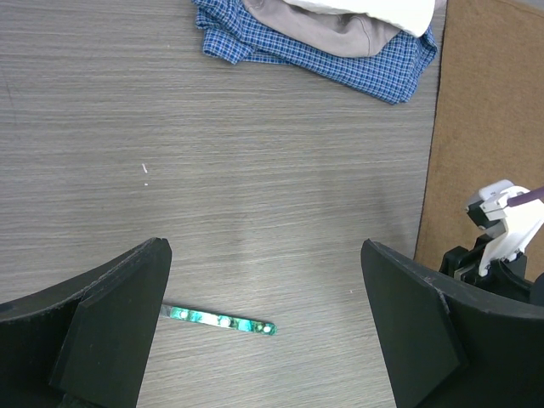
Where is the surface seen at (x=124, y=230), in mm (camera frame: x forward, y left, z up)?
(348, 155, -26)

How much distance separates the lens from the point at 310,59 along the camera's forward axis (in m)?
0.39

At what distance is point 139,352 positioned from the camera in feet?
0.38

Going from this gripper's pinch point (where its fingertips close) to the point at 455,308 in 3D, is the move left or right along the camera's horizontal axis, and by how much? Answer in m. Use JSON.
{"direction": "right", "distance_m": 0.045}

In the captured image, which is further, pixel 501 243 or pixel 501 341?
pixel 501 243

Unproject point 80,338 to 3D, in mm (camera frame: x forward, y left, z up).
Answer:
(79, 46, -32)

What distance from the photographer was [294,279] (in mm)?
384

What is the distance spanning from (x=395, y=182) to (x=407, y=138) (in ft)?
0.21

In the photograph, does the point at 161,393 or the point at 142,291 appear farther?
the point at 161,393

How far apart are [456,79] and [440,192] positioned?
0.551 feet

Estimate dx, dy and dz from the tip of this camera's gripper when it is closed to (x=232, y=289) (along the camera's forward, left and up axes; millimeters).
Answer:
(217, 41, -74)

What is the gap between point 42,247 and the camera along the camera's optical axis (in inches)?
12.92

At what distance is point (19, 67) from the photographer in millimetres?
342

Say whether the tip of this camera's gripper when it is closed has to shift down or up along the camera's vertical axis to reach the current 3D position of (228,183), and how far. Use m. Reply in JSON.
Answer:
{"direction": "up", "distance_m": 0.044}

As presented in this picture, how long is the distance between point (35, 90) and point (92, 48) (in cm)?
7.4

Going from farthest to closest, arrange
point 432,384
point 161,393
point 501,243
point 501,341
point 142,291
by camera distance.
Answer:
point 161,393, point 501,243, point 142,291, point 432,384, point 501,341

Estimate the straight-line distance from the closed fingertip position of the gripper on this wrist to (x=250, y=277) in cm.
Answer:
23.3

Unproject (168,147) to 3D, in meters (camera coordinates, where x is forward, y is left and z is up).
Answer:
(0.368, 0.115, 0.064)

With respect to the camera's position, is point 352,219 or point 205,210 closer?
point 205,210

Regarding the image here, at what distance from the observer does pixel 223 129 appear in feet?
1.26

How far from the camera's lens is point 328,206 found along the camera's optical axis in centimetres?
40.3

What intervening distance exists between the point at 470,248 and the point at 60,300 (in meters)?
0.48

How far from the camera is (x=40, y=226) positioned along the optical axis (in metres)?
0.33

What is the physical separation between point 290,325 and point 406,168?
247 millimetres

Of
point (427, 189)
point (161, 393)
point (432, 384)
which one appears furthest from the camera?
point (427, 189)

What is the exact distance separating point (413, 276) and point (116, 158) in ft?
1.11

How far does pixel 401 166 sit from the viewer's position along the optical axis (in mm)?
433
